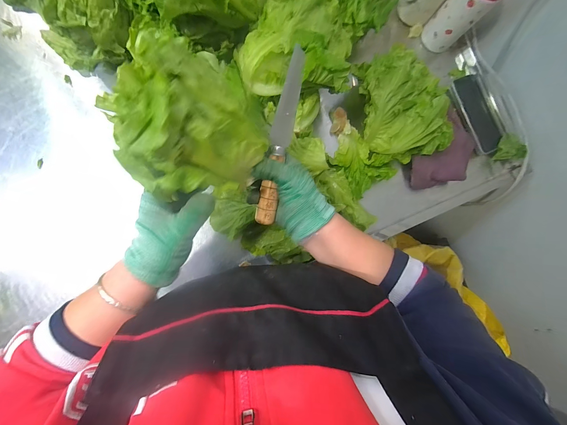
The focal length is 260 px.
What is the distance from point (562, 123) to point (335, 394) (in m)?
0.608

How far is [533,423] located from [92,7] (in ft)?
2.064

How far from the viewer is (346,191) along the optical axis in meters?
0.457

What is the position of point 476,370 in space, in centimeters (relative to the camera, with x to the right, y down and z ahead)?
(14.8, 12.1, 19.8)

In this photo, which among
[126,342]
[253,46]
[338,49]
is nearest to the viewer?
[126,342]

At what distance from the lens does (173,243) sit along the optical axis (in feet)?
0.774

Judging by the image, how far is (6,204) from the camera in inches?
16.27

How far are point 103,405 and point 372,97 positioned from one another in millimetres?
493

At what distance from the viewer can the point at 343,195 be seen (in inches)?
17.56

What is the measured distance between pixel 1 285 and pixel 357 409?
1.763ft

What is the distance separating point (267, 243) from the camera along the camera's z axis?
0.440 metres

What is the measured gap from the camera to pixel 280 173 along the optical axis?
0.279 m

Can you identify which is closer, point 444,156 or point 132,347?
point 132,347

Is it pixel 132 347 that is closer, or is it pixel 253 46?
pixel 132 347

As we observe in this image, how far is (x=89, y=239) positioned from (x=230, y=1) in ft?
1.466

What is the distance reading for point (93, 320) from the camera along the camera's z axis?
244 mm

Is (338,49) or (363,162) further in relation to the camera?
(363,162)

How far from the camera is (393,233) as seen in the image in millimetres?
476

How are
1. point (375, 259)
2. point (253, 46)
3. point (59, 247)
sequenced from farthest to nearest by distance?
1. point (59, 247)
2. point (253, 46)
3. point (375, 259)

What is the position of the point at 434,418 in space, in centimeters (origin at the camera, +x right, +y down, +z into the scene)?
(9.0, 12.3, 15.4)

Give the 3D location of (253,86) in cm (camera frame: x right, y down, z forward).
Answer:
(-4.3, -17.8, 36.2)

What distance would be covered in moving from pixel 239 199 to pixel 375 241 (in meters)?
0.235

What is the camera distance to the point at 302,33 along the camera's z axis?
352 millimetres
